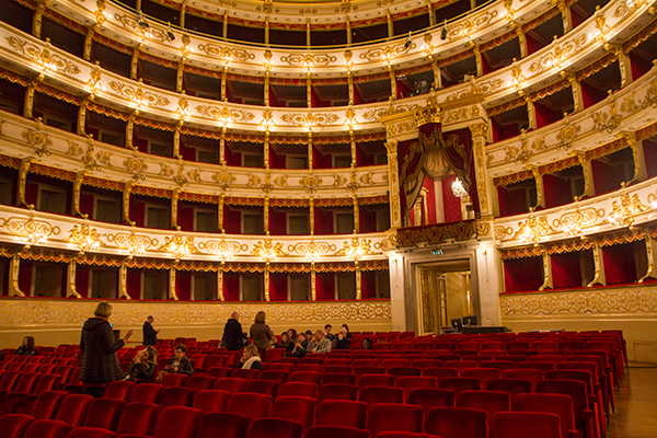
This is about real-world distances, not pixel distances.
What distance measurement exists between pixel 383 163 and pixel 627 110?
29.2 feet

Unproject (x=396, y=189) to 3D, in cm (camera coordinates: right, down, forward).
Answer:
(232, -99, 1631)

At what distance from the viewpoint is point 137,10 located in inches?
631

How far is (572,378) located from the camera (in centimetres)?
415

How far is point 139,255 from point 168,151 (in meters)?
4.38

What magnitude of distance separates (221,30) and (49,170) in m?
8.77

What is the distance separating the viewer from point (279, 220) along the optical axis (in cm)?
1823

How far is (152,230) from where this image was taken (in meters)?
15.1

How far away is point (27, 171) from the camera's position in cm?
1276

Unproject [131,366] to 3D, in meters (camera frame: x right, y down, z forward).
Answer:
(-2.24, 1.68, 5.46)

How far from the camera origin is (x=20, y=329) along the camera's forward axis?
1161 centimetres

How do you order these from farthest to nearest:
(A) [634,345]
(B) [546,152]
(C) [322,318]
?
(C) [322,318] → (B) [546,152] → (A) [634,345]

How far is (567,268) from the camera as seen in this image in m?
13.8

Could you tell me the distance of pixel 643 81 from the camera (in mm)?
10570

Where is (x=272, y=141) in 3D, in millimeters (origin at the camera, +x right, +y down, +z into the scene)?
(-2091, -2862, 17812)

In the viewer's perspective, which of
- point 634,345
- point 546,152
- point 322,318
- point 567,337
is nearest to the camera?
point 567,337

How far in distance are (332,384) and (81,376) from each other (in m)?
2.42

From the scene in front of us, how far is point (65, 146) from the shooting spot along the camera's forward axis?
44.3ft

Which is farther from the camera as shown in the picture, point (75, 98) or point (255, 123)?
point (255, 123)

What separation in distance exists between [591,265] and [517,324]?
2.62 metres

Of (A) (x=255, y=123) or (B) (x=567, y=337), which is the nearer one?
(B) (x=567, y=337)

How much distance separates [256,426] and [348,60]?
16.8m

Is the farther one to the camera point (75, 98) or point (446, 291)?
point (446, 291)
